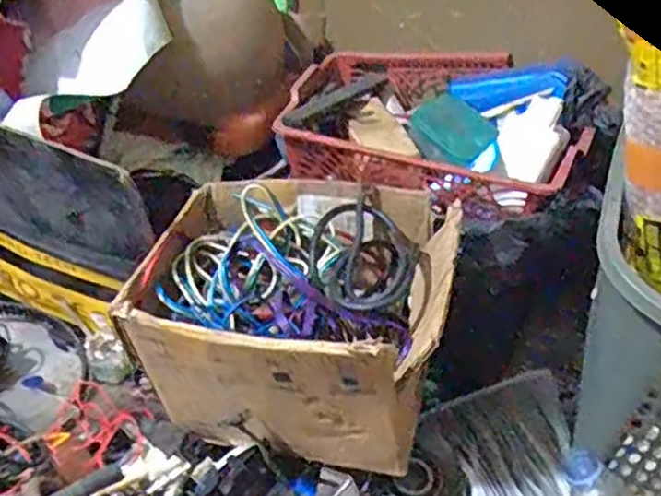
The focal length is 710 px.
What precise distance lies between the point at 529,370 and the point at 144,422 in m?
0.447

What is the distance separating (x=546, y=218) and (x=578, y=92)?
0.510 ft

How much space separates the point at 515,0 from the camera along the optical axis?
1.001 metres

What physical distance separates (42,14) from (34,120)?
0.388 feet

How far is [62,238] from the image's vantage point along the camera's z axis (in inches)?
33.33

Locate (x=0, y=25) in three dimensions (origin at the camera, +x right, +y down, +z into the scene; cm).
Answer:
(-33.1, -22.3, 71.0)

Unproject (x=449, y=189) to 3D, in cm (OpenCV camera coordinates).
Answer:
(12.8, -6.3, 76.4)

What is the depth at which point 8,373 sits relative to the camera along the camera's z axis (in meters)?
0.887

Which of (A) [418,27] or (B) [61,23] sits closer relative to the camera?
(B) [61,23]

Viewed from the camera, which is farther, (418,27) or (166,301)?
(418,27)

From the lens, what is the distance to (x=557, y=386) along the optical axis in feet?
2.699

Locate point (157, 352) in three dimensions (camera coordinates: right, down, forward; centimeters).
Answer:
(-16.6, 10.0, 67.9)

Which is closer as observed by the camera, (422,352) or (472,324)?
(422,352)

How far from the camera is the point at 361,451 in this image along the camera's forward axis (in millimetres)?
711

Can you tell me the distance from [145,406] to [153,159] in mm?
304

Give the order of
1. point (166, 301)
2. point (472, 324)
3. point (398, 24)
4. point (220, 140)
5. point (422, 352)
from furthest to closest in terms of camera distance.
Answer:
1. point (398, 24)
2. point (220, 140)
3. point (472, 324)
4. point (166, 301)
5. point (422, 352)

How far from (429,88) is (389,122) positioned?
0.477 ft

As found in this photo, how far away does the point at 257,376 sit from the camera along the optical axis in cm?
64.5

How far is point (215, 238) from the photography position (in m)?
0.767

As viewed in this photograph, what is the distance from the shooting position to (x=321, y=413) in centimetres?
67.0

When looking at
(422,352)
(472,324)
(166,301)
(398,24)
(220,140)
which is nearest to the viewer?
(422,352)

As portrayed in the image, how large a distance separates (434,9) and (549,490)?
25.96 inches

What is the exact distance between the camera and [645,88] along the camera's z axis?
1.940 feet
